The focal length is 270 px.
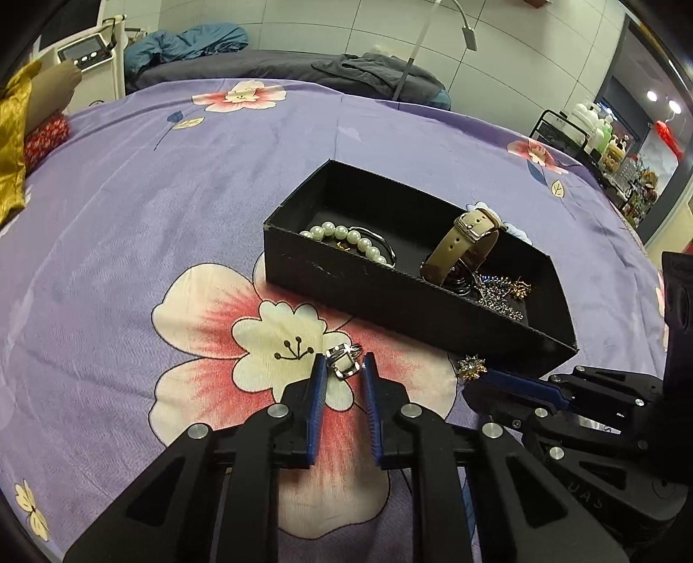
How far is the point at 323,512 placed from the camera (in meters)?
0.084

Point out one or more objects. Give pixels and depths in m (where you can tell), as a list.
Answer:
- black box (390,303): 0.131 m
- silver ring (344,363)
- bedspread (129,242): 0.139 m

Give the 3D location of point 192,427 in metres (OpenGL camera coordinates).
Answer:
(-0.048, -0.043, -0.066)

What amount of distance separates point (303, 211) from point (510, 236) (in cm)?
15.0

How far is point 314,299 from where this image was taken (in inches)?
5.83

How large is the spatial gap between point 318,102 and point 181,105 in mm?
237

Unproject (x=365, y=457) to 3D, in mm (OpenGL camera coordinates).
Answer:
(9, -75, -104)

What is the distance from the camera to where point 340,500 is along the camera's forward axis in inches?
3.52

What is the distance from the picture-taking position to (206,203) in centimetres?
17.8

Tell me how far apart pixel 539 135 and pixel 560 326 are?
1.265 m

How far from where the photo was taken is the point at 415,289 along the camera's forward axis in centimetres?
12.0

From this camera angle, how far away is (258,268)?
0.155 metres

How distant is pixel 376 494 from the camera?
0.094 m

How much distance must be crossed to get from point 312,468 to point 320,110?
0.445 meters

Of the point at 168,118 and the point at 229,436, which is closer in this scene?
the point at 229,436

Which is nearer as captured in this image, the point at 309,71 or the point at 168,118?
the point at 168,118

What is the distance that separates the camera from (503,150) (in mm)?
402
